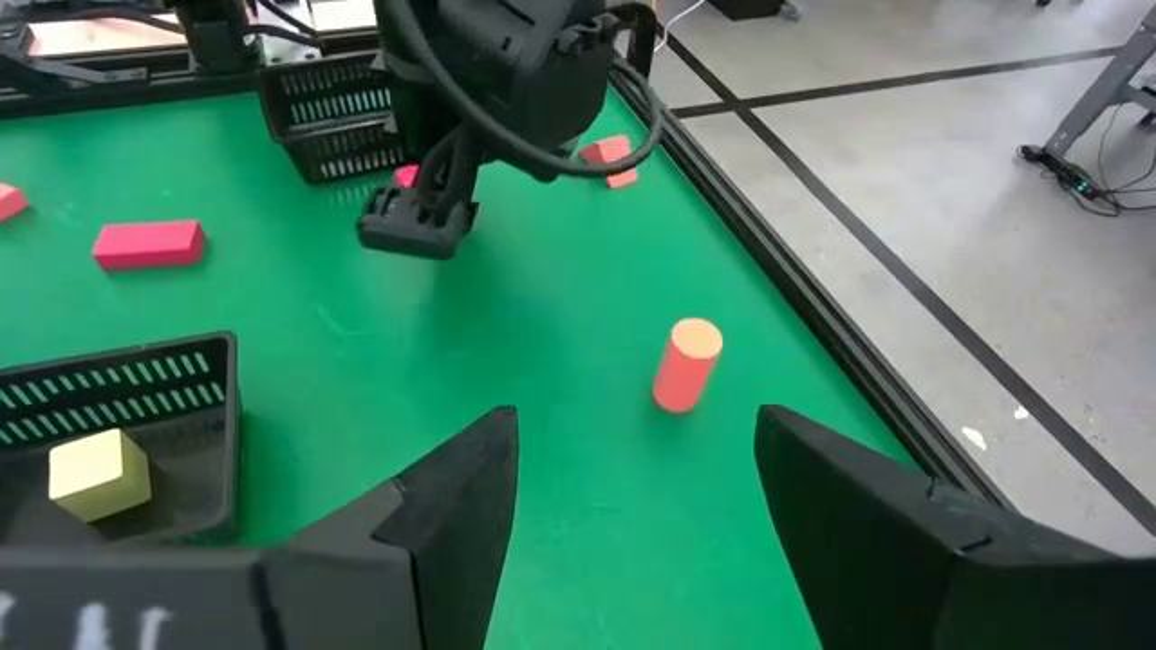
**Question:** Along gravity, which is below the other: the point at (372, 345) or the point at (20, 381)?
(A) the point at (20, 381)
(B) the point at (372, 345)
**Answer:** B

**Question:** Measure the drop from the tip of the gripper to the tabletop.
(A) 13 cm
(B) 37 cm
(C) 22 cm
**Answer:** C

